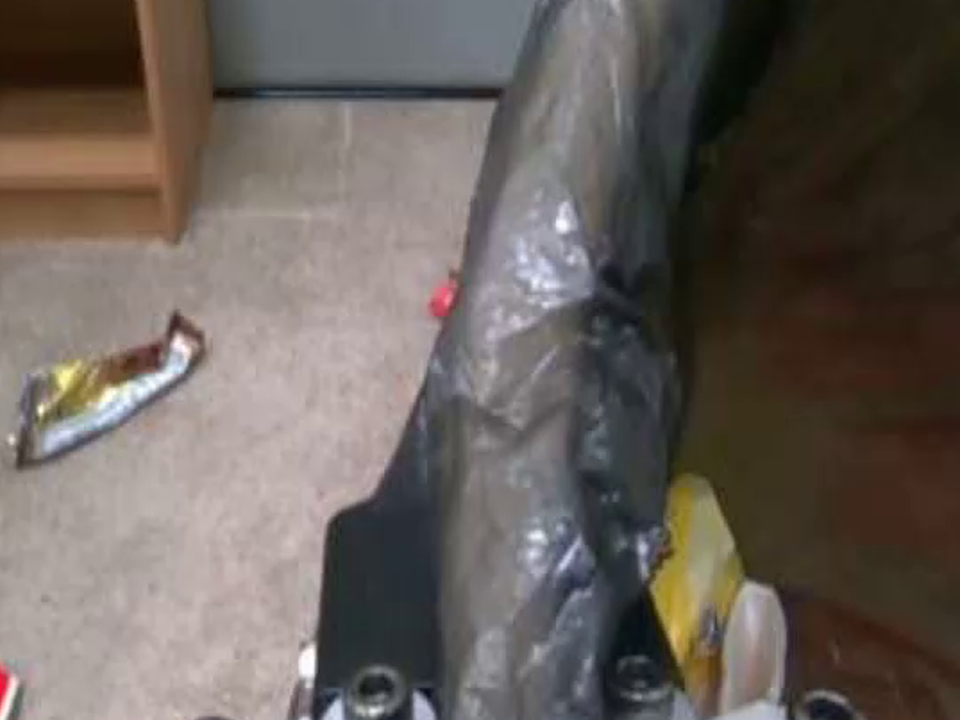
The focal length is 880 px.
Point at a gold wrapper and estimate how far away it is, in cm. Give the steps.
Location: (77, 402)
Endpoints: (17, 425), (204, 348)
Span in the image = √((204 − 17)² + (425 − 348)²) = 202 px
Physical span ≈ 18.4 cm
Depth = focal length × physical span ÷ span in the image = 880 × 18.4 ÷ 202 = 80.2 cm
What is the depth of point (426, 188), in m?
1.089
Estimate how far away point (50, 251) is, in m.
0.993
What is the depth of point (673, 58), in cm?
12.7
